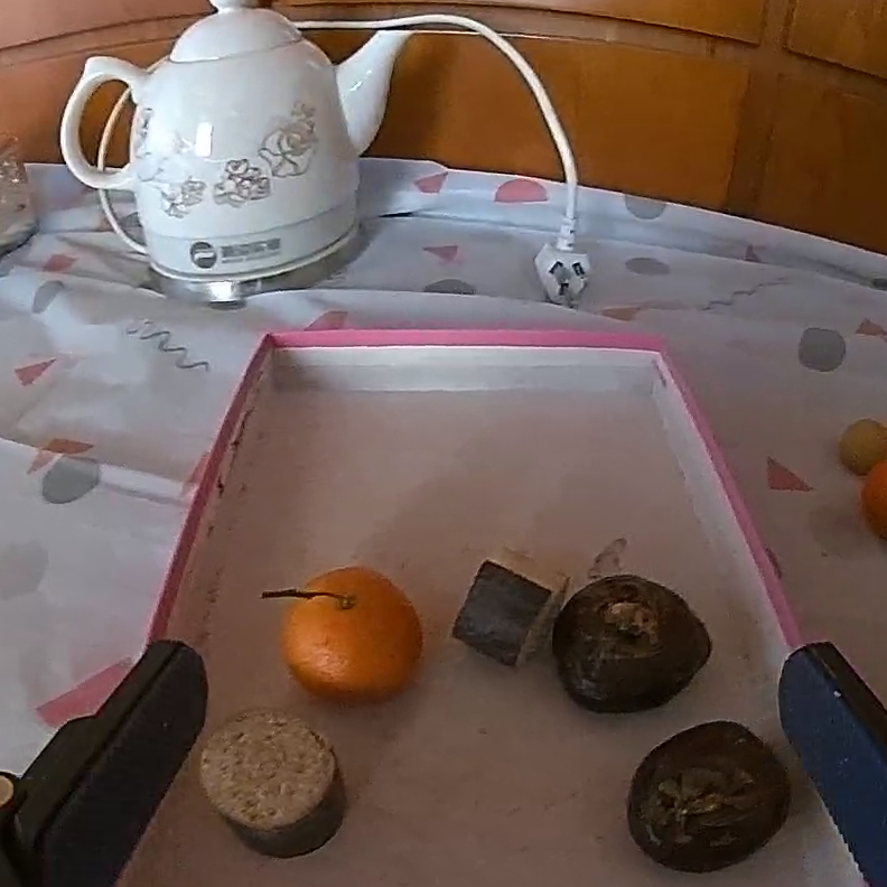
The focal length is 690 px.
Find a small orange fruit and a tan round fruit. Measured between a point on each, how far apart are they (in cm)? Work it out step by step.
Small orange fruit: pixel (351, 638), depth ≈ 17.7 cm
Tan round fruit: pixel (867, 441), depth ≈ 29.4 cm
Gap in the image plane ≈ 22.4 cm
Depth gap = 29.4 - 17.7 = 11.7 cm
Distance = sqrt(gap in the image plane^2 + depth gap^2) = sqrt(22.4^2 + 11.7^2) = 25.3 cm
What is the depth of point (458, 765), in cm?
18.0
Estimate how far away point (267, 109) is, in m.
0.338
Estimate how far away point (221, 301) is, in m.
0.391
